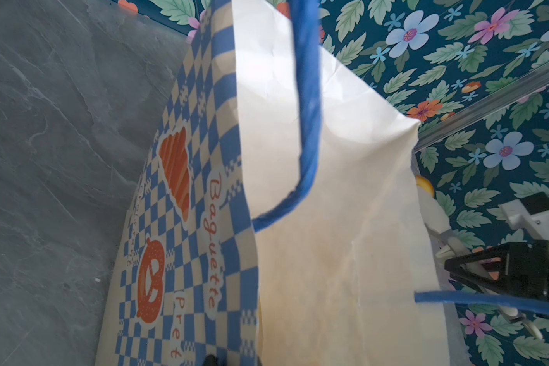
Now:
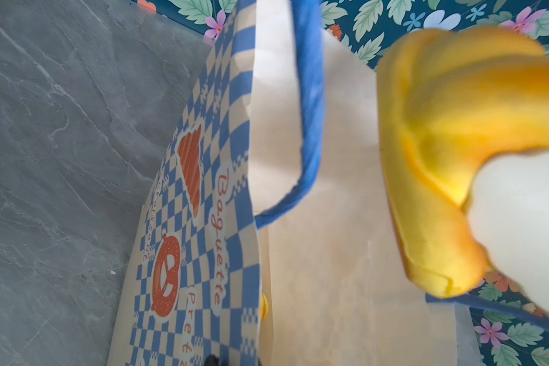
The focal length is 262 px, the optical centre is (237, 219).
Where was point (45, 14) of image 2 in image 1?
[20, 15]
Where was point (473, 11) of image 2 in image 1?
[450, 12]
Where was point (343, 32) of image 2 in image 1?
[326, 32]
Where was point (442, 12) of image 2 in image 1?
[421, 13]
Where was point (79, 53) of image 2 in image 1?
[57, 55]
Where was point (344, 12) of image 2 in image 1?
[326, 13]
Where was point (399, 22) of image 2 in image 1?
[380, 22]
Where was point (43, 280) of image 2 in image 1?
[23, 291]
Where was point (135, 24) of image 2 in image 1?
[116, 25]
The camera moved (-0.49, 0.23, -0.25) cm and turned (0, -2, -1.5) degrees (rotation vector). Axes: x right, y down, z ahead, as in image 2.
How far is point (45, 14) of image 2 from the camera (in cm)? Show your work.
In image 1: (20, 15)
Lens distortion: small, but non-square pixels can throw off triangulation
Depth by eye ≈ 36.2 cm
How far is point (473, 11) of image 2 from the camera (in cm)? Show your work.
In image 1: (450, 12)
Lens distortion: small, but non-square pixels can throw off triangulation
Depth by eye ≈ 47.1 cm
